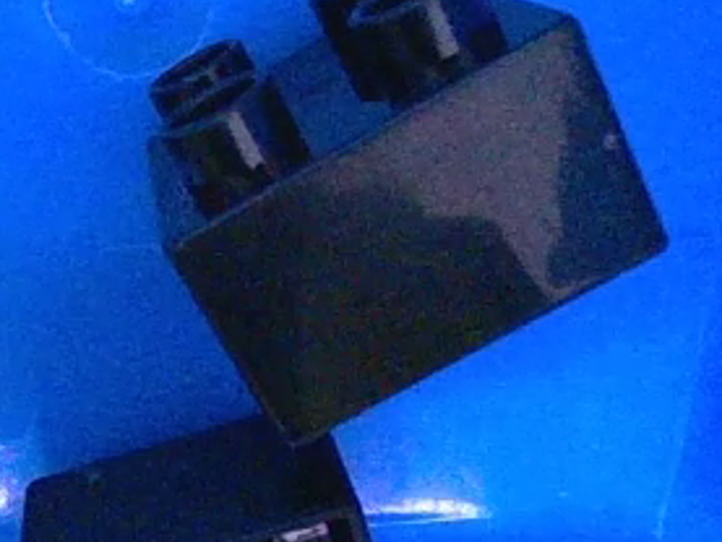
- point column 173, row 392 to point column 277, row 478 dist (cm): 1.8
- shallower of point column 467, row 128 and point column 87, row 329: point column 467, row 128
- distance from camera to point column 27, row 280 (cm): 9.9
